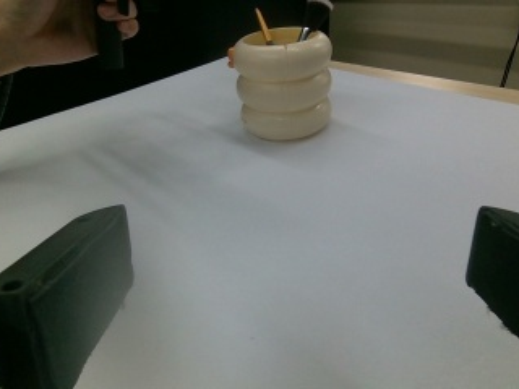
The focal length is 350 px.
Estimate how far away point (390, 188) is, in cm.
29.1
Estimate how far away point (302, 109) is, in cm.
36.0
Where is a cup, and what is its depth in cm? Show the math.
Position in the image: (286, 86)
Opposite edges: (237, 83), (330, 83)
Span in the image = 330 - 237 = 93 px
Physical span: about 9.5 cm
Depth = focal length * physical span / span in the image = 350 * 9.5 / 93 = 35.8 cm
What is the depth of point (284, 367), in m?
0.18
